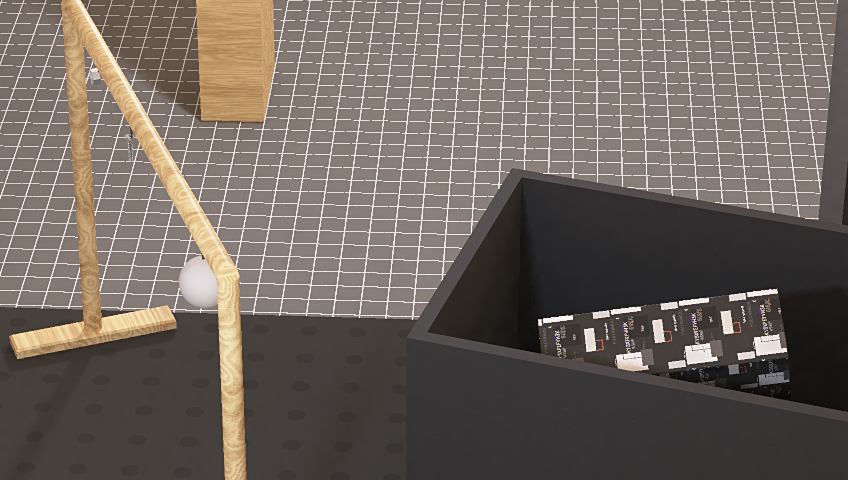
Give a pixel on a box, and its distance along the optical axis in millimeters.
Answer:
(684, 341), 2431 millimeters

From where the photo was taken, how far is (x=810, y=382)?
2.613m

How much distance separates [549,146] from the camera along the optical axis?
16.282ft

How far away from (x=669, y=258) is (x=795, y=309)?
0.405 feet

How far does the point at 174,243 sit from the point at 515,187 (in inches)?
84.80

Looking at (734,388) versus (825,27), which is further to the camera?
(825,27)

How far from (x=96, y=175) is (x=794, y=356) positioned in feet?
8.038

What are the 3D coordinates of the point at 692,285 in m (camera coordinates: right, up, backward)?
(0.247, -0.042, -2.601)

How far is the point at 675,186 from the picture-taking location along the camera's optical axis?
4847 millimetres

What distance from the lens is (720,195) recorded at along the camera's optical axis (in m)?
4.822

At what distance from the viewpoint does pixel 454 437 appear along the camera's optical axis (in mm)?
2412

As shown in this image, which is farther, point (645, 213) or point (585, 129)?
point (585, 129)

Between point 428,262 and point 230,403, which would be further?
point 428,262

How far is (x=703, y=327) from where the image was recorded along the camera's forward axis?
2436mm

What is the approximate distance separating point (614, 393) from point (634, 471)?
3.05 inches

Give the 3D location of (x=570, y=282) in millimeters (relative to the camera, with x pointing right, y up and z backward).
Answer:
(137, -40, -2644)

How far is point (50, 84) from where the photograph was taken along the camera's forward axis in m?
5.149

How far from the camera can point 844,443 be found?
89.96 inches
